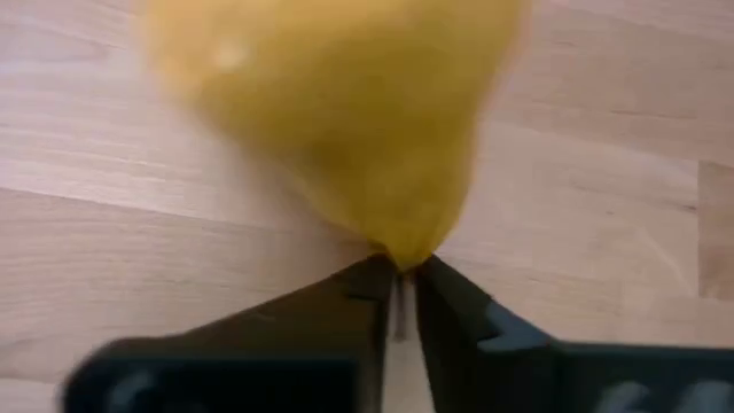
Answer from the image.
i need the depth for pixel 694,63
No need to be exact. From where the picture was taken, pixel 694,63 is about 5 inches away.
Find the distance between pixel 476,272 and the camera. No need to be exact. The depth of pixel 476,272 is 5 inches.
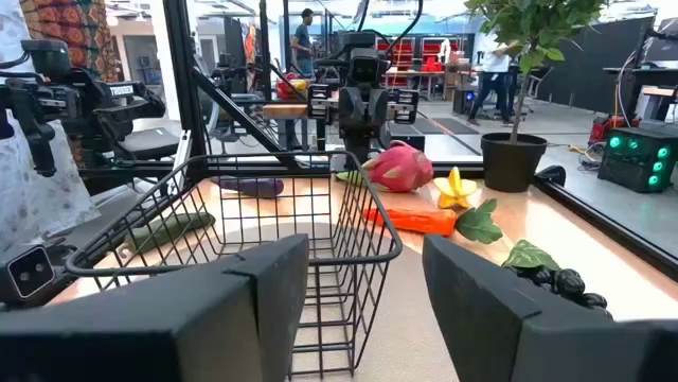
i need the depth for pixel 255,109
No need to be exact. From where the picture was taken, pixel 255,109 is about 82 inches away.
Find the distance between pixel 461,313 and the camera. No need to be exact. The depth of pixel 461,313 is 3 inches.
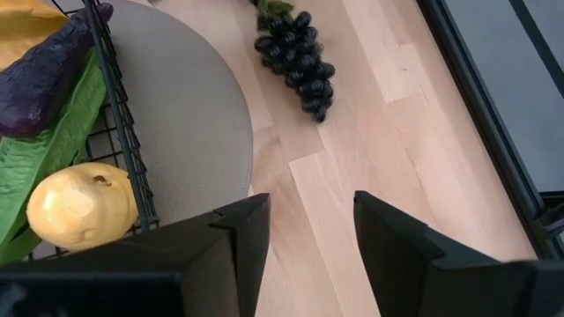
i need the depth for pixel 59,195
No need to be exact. From where the picture was taken, pixel 59,195 is about 7 inches away.
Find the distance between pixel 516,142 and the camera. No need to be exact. The depth of pixel 516,142 is 14 inches.
